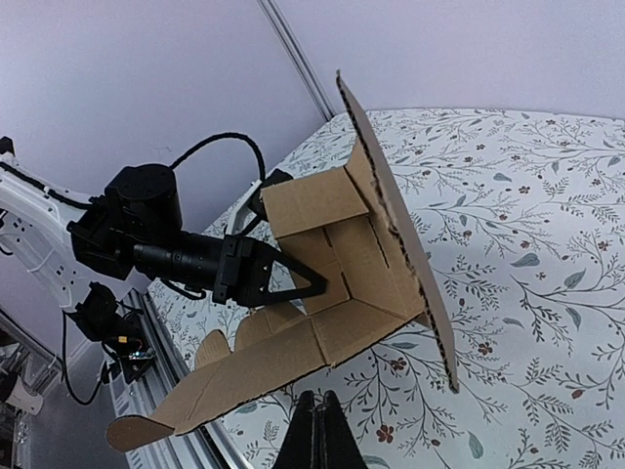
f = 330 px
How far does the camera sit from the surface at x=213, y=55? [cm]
It's about 72.4 cm away.

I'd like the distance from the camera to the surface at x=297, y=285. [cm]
33.4 cm, roughly.

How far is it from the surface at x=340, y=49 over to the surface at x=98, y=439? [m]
0.980 m

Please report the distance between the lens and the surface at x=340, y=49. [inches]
Its depth is about 29.5 in.

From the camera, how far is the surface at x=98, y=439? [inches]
15.9 in, roughly.

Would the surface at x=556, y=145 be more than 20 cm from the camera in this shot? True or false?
True

